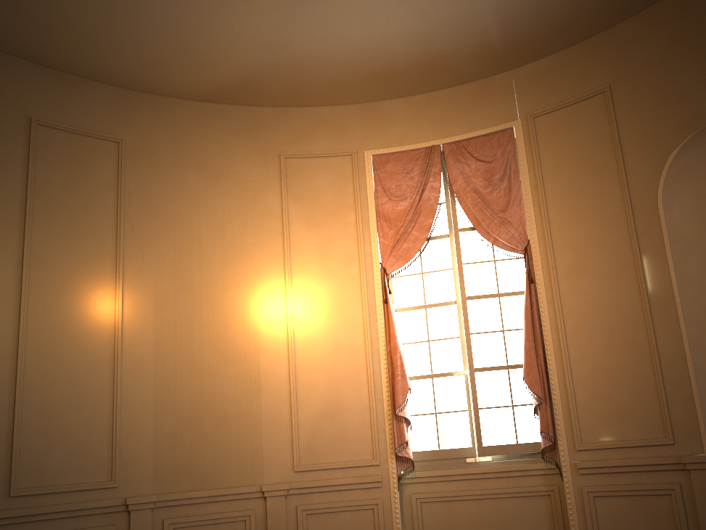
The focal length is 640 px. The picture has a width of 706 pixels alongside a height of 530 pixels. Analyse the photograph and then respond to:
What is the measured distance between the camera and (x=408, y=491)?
5357 mm

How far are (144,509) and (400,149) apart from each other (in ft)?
12.1

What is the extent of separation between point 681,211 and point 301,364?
3232mm

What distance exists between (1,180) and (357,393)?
3161mm

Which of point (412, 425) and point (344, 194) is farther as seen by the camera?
point (344, 194)

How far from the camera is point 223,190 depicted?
227 inches

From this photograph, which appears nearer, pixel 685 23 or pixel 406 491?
pixel 685 23

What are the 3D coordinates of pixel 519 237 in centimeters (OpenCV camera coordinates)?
(140, -23, 537)

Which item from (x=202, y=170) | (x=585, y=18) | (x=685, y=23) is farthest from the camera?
(x=202, y=170)

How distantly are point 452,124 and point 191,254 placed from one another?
2575mm

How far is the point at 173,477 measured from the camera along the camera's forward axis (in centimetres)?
493

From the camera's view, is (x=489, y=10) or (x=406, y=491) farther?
(x=406, y=491)

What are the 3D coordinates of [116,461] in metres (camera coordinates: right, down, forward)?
(-1.75, 1.45, 4.77)

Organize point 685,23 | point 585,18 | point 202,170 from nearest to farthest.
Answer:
point 685,23, point 585,18, point 202,170

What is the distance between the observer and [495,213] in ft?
18.1

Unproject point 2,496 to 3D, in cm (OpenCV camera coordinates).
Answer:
(-233, 155, 431)

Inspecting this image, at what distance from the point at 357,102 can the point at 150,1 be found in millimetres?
2076

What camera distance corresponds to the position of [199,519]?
4.88 m

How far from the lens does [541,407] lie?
16.1 feet

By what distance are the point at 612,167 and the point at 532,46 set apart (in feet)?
4.12

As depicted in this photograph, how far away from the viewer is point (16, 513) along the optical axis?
4.30 m

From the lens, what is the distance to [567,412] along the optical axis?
486cm

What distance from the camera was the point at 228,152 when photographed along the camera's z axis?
588 cm
